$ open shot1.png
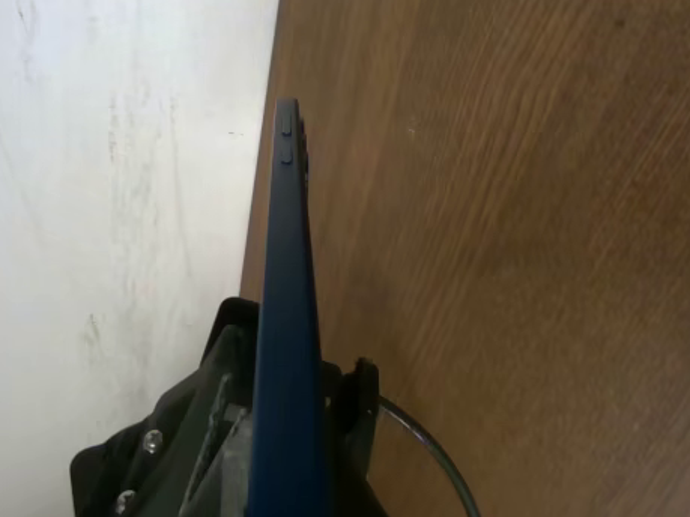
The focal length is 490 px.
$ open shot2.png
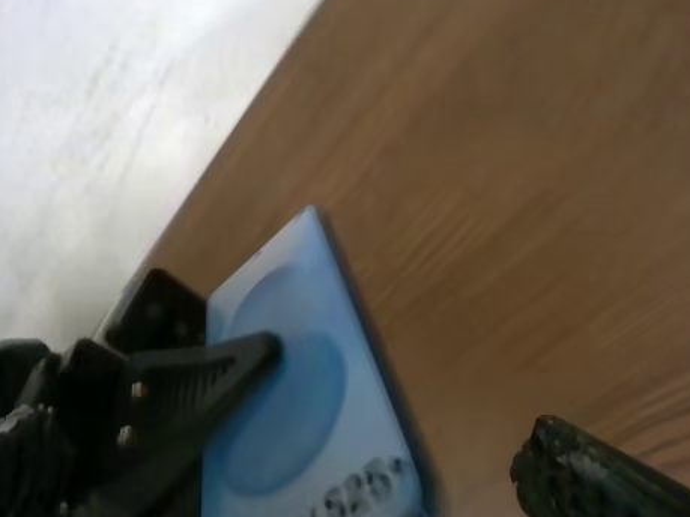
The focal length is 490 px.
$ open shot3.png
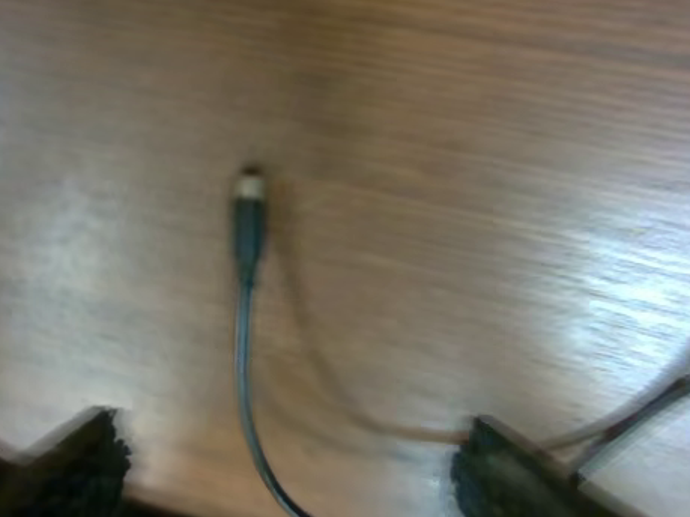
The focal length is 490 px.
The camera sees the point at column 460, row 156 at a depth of 12.6 cm.
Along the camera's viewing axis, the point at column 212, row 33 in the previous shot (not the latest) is 39.1 cm out.
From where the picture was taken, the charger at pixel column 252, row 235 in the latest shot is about 14.1 cm away.
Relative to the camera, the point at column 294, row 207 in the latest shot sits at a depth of 14.1 cm.
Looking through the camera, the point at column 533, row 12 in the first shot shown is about 27.9 cm away.
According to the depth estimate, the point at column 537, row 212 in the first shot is 30.3 cm from the camera.
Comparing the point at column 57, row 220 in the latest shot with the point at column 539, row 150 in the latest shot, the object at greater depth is the point at column 57, row 220 in the latest shot.
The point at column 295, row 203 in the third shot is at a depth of 14.0 cm.
